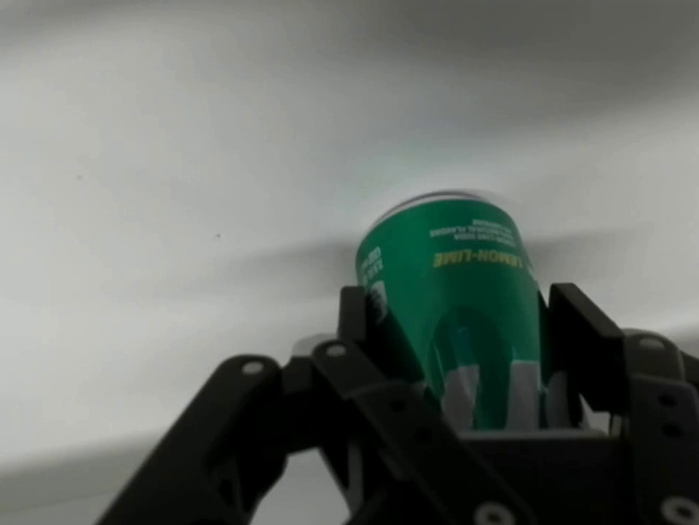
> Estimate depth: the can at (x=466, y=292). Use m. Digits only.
0.141
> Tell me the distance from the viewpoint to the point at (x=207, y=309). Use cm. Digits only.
20.1
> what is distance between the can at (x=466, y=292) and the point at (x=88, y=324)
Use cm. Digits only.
14.1
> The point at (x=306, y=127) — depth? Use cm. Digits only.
14.3
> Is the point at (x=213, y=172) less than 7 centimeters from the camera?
no
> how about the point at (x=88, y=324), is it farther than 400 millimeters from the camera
no
